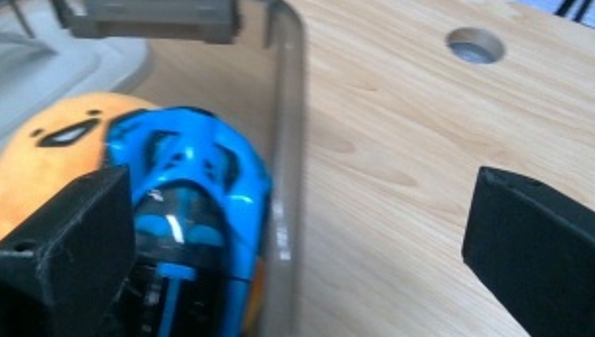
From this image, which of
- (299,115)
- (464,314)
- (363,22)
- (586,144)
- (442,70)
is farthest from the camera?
(363,22)

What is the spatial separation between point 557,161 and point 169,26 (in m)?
0.279

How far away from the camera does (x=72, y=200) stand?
76mm

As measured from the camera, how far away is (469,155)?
31.6 centimetres

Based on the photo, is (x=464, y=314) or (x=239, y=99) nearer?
(x=464, y=314)

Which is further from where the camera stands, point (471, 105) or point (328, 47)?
point (328, 47)

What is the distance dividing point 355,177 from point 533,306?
0.220 m

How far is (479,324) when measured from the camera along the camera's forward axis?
247mm

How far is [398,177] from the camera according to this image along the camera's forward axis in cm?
30.2

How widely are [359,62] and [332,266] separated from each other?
0.612 ft

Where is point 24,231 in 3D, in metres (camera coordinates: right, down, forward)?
(-0.044, 0.010, 0.064)

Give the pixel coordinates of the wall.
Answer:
[287,179]

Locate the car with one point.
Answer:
[187,179]

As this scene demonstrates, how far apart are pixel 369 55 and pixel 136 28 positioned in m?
0.216

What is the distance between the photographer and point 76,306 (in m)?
0.068

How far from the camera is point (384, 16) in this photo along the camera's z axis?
406 millimetres

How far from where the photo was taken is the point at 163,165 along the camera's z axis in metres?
0.148

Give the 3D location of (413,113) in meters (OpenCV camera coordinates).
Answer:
(0.089, -0.043, 0.337)

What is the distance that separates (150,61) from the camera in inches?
14.02
